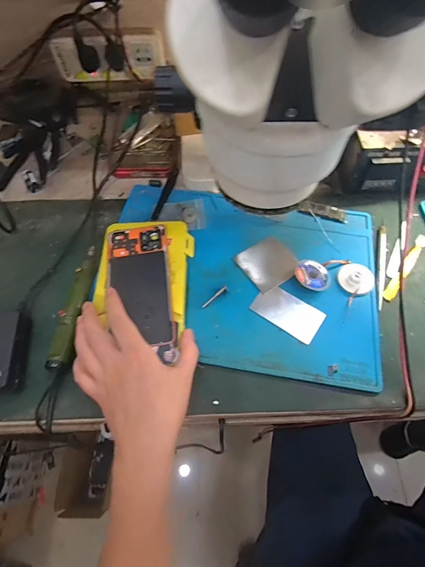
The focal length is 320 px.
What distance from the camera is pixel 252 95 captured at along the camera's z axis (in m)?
0.146

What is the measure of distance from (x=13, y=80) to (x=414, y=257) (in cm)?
69.6

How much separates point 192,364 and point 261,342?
0.089 meters

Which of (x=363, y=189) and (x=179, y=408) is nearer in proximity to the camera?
(x=179, y=408)

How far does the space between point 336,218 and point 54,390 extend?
41.1cm

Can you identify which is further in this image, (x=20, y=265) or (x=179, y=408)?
(x=20, y=265)

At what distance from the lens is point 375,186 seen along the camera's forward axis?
17.41 inches

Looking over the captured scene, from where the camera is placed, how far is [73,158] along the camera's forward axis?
20.32 inches

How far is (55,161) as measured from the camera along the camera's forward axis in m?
0.512

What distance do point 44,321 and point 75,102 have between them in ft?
1.341

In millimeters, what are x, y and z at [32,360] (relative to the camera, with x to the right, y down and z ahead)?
(-204, 88, 366)

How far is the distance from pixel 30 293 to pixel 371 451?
104.8cm

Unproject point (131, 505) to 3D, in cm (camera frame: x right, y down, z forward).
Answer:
(-6.8, 18.5, 26.9)

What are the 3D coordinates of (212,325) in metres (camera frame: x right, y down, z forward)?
(0.000, 0.049, 0.379)

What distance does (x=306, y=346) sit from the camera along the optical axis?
1.210 feet

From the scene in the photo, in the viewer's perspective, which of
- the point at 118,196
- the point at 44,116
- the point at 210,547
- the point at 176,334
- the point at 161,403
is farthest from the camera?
the point at 210,547

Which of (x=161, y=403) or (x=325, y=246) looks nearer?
(x=161, y=403)

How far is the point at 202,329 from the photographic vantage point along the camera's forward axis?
1.231ft

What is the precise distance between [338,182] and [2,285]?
0.477m

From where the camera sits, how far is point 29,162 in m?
0.509

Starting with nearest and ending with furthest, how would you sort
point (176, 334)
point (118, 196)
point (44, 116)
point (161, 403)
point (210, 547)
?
point (161, 403)
point (176, 334)
point (118, 196)
point (44, 116)
point (210, 547)

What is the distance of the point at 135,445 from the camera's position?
27.4 cm

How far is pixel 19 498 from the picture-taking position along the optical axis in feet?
2.764
